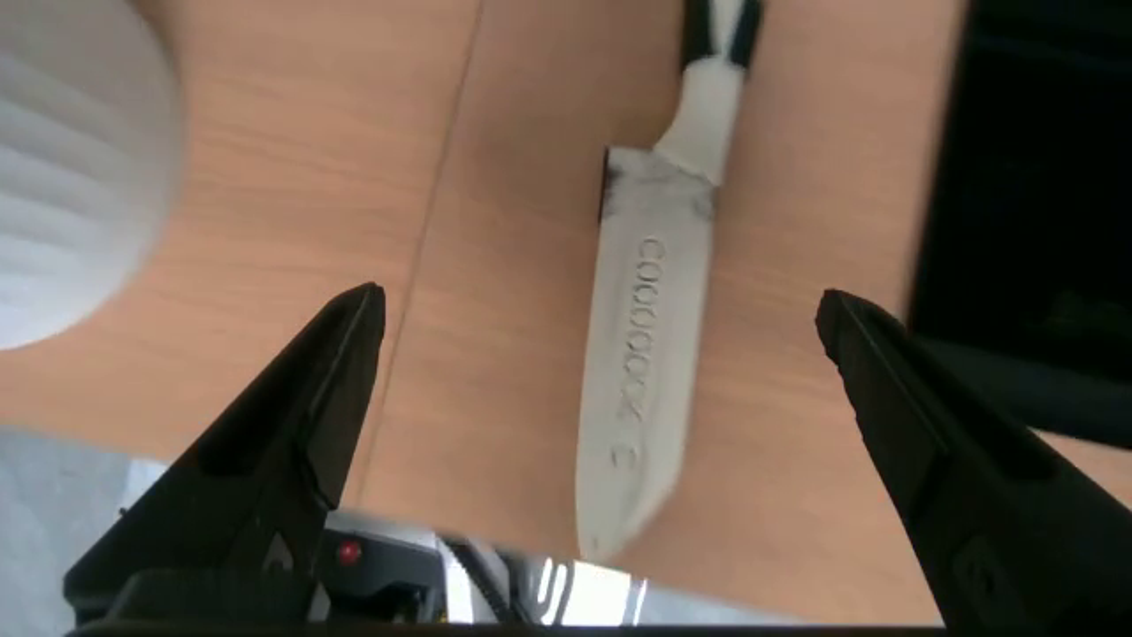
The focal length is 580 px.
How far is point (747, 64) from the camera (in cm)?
23.9
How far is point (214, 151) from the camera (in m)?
0.255
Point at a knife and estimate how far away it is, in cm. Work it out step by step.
Location: (646, 383)
Opposite edges: (595, 269), (707, 287)
Size in pixels = √((707 − 595)² + (287 − 269)²) = 113 px
Physical size ≈ 4.6 cm
Depth = focal length × physical size / size in pixels = 580 × 4.6 / 113 = 23.6 cm
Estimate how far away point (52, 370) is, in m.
0.246
